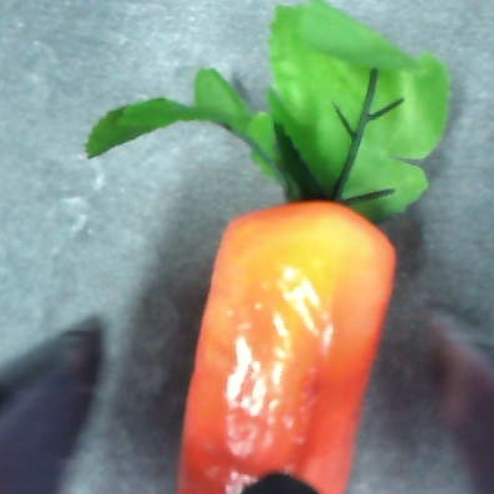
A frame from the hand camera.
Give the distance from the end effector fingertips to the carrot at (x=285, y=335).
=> The gap is 2.9 centimetres.
